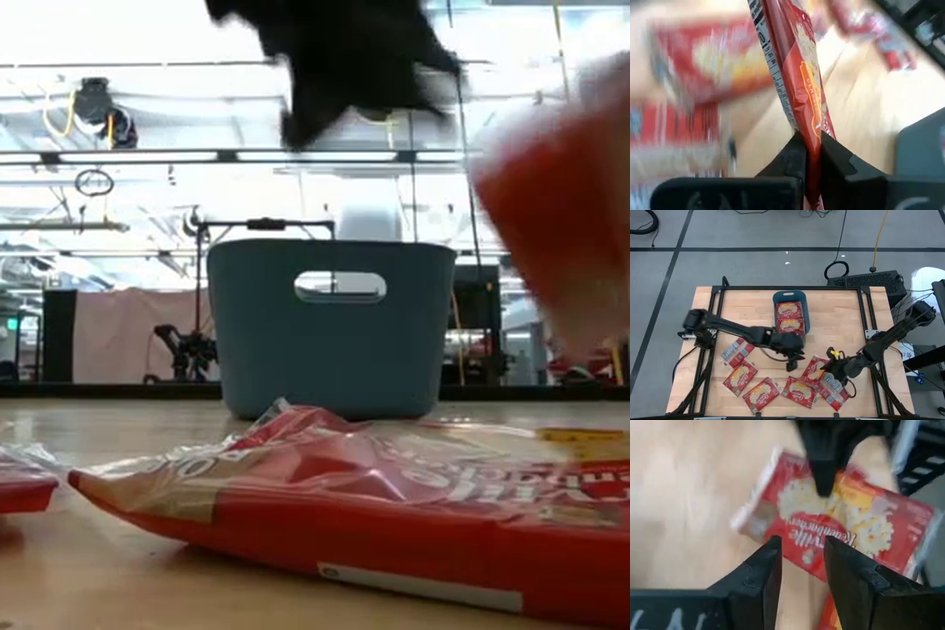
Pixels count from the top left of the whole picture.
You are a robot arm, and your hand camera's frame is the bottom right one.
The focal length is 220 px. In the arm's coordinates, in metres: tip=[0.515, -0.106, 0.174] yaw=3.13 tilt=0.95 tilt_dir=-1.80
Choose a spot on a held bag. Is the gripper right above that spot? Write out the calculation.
Held bag: pixel (850, 522)
Where the gripper would land: (751, 604)
Gap right in the picture ≈ 0.067 m
Gap up in the picture ≈ 0.055 m
Picture right, in the arm's axes = (cos(yaw), sin(yaw)) = (cos(3.13), sin(3.13)) = (-1.000, 0.012)
Picture up, in the arm's axes = (-sin(yaw), cos(yaw)) = (-0.012, -1.000)
Move = gap right × picture right + gap up × picture up = 0.067 × (-1.000, 0.012) + 0.055 × (-0.012, -1.000) = (-0.068, -0.054) m
Goal = tip + move = (0.515, -0.106) + (-0.068, -0.054) = (0.447, -0.160) m
Length of the move = √((-0.068)² + (-0.054)²) = 0.087 m
Lined up (within 0.02 m)? 0.087 ≥ 0.02, so no
